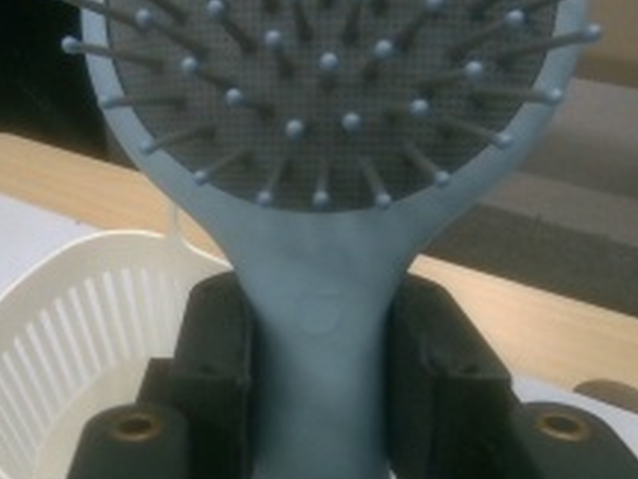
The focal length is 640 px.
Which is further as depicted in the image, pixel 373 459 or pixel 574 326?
pixel 574 326

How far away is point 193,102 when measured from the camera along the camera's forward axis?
8.6 cm

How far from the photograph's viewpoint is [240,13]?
83 millimetres

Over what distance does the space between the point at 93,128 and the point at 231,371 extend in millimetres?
1579

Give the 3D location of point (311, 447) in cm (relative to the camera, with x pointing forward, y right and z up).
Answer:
(8.9, -0.1, -2.9)

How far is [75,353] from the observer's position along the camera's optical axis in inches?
10.63

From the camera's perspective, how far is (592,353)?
0.39 metres

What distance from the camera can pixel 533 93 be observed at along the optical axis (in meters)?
0.08

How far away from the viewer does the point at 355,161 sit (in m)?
0.09

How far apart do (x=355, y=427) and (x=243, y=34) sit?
0.06 m

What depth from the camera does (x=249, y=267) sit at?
89mm

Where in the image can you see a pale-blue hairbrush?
[317,223]

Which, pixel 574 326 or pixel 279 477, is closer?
pixel 279 477

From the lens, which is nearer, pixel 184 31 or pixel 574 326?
pixel 184 31

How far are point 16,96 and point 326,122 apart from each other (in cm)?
153.3

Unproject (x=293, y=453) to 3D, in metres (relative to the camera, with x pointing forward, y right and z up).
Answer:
(0.089, -0.004, -0.030)

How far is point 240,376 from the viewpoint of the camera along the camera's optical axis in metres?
0.07
